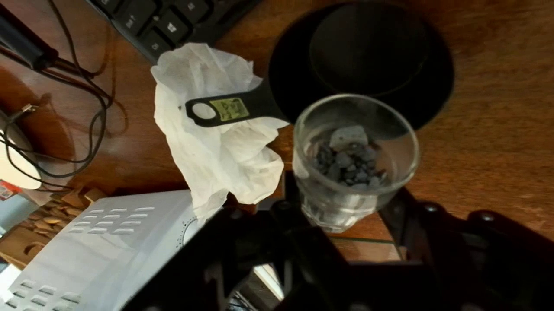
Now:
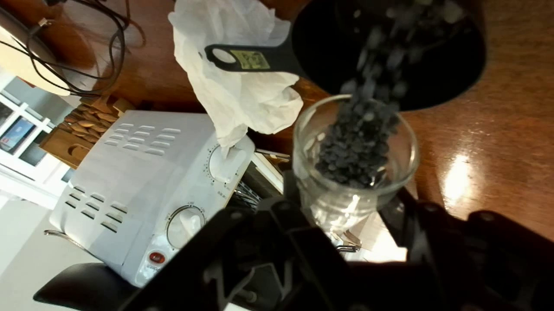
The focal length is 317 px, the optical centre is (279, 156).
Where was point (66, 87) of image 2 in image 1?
[38, 177]
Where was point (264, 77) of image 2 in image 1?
[243, 135]
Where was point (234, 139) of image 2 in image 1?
[212, 208]
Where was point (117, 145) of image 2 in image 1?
[81, 232]
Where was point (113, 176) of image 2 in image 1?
[70, 265]
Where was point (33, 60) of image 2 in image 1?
[8, 148]
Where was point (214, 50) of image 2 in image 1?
[195, 106]
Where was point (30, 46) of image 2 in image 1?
[8, 133]
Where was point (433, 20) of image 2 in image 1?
[398, 59]
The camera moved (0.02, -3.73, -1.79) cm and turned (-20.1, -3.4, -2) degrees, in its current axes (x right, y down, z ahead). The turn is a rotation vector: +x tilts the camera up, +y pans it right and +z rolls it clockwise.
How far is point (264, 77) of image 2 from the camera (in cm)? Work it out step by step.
Same point in image 1: (243, 135)
Lens distortion: small
Corrected for the turn = (243, 135) rotated by (20.1, 3.4, 2) degrees = (263, 15)
Shift in y = 15 - 77 = -62 px
Pixels from centre = 15 - 156 = -141 px
Depth = (focal length * move down - pixels from centre * move ahead) / shift = (317 * (-3.73) - (-141) * (-1.79)) / (-62) = (-1182.41 - 252.39) / (-62) = -1434.8 / (-62) = 23.1 cm
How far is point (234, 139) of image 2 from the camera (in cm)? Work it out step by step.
Same point in image 1: (212, 208)
Lens distortion: small
Corrected for the turn = (212, 208) rotated by (20.1, 3.4, 2) degrees = (231, 94)
Shift in y = 94 - 139 = -45 px
Pixels from centre = 94 - 156 = -62 px
Depth = (focal length * move down - pixels from centre * move ahead) / shift = (317 * (-3.73) - (-62) * (-1.79)) / (-45) = (-1182.41 - 110.98) / (-45) = -1293.39 / (-45) = 28.7 cm
